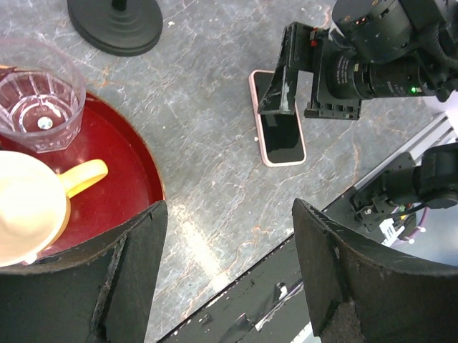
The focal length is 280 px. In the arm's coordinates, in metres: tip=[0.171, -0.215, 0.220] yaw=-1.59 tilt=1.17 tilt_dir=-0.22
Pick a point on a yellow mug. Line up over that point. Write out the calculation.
Yellow mug: at (36, 194)
Spot straight below the gripper: (158, 226)
Offset right in the image ≈ -0.109 m
Offset up in the image ≈ 0.017 m
Image right, in the arm's axes = (cos(yaw), sin(yaw)) = (cos(-1.59), sin(-1.59)) = (-0.019, -1.000)
Image up, in the arm's axes = (-sin(yaw), cos(yaw)) = (1.000, -0.019)
Move = offset right × image right + offset up × image up = -0.109 × (-0.019, -1.000) + 0.017 × (1.000, -0.019) = (0.019, 0.109) m
Target = tip + move = (0.171, -0.215) + (0.019, 0.109) = (0.190, -0.106) m
Distance to move = √(0.019² + 0.109²) = 0.111 m
Lined up to begin with (within 0.02 m)? 0.111 ≥ 0.02, so no
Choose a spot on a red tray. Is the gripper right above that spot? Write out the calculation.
Red tray: at (131, 187)
Spot straight below the gripper: (158, 226)
Offset right in the image ≈ -0.035 m
Offset up in the image ≈ 0.044 m
Image right, in the arm's axes = (cos(yaw), sin(yaw)) = (cos(-1.59), sin(-1.59)) = (-0.019, -1.000)
Image up, in the arm's axes = (-sin(yaw), cos(yaw)) = (1.000, -0.019)
Move = offset right × image right + offset up × image up = -0.035 × (-0.019, -1.000) + 0.044 × (1.000, -0.019) = (0.045, 0.034) m
Target = tip + move = (0.171, -0.215) + (0.045, 0.034) = (0.216, -0.181) m
Distance to move = √(0.045² + 0.034²) = 0.056 m
Lined up (within 0.02 m)? 0.056 ≥ 0.02, so no
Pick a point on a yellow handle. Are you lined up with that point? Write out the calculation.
Yellow handle: at (88, 173)
Spot straight below the gripper: (158, 226)
Offset right in the image ≈ -0.077 m
Offset up in the image ≈ 0.037 m
Image right, in the arm's axes = (cos(yaw), sin(yaw)) = (cos(-1.59), sin(-1.59)) = (-0.019, -1.000)
Image up, in the arm's axes = (-sin(yaw), cos(yaw)) = (1.000, -0.019)
Move = offset right × image right + offset up × image up = -0.077 × (-0.019, -1.000) + 0.037 × (1.000, -0.019) = (0.038, 0.076) m
Target = tip + move = (0.171, -0.215) + (0.038, 0.076) = (0.209, -0.139) m
Distance to move = √(0.038² + 0.076²) = 0.085 m
Lined up (within 0.02 m)? 0.085 ≥ 0.02, so no
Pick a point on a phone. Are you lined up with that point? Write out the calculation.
Phone: at (280, 136)
Spot straight below the gripper: (158, 226)
Offset right in the image ≈ 0.172 m
Offset up in the image ≈ 0.139 m
Image right, in the arm's axes = (cos(yaw), sin(yaw)) = (cos(-1.59), sin(-1.59)) = (-0.019, -1.000)
Image up, in the arm's axes = (-sin(yaw), cos(yaw)) = (1.000, -0.019)
Move = offset right × image right + offset up × image up = 0.172 × (-0.019, -1.000) + 0.139 × (1.000, -0.019) = (0.136, -0.175) m
Target = tip + move = (0.171, -0.215) + (0.136, -0.175) = (0.307, -0.390) m
Distance to move = √(0.136² + (-0.175)²) = 0.222 m
Lined up (within 0.02 m)? 0.222 ≥ 0.02, so no
